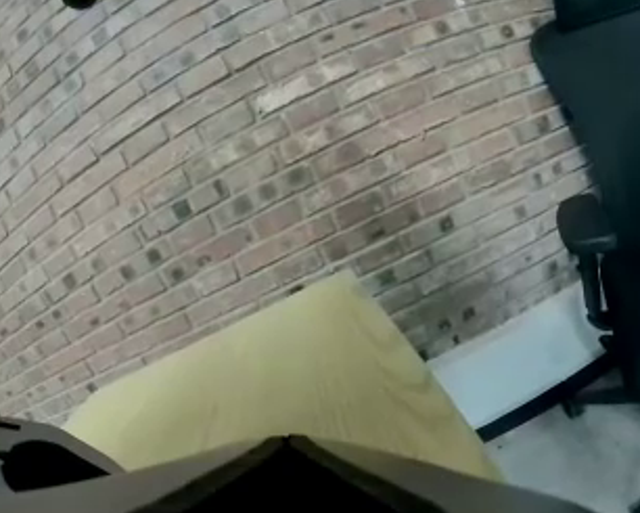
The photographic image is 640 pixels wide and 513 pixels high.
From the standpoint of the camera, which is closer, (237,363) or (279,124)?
(237,363)

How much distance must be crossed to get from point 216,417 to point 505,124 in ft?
2.746

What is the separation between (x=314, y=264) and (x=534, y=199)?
0.583m

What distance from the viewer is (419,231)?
73.1 centimetres

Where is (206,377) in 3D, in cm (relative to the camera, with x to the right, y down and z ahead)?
(-15.1, 16.2, 38.3)

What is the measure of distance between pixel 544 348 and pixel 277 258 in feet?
2.597

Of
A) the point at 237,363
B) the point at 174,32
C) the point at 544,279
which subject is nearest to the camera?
the point at 237,363

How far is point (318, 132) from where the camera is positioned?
0.669 metres

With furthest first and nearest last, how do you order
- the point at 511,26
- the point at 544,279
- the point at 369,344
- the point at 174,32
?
the point at 544,279, the point at 511,26, the point at 174,32, the point at 369,344

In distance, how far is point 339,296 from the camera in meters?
0.441

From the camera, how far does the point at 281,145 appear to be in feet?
2.191

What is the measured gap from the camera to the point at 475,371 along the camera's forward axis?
80.0 centimetres

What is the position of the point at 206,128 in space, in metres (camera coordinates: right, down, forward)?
(-0.246, -0.285, 0.645)

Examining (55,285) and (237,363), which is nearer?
(237,363)

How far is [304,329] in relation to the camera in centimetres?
39.1

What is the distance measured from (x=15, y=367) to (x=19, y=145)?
71.0cm

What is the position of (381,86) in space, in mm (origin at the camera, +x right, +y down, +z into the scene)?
(140, -373, 657)

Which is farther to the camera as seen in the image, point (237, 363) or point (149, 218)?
point (149, 218)

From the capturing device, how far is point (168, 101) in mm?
623

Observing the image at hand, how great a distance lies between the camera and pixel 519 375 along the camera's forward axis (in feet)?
2.629

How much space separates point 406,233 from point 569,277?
1.725ft

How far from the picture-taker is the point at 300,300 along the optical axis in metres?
0.506

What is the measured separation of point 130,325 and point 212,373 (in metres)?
0.494
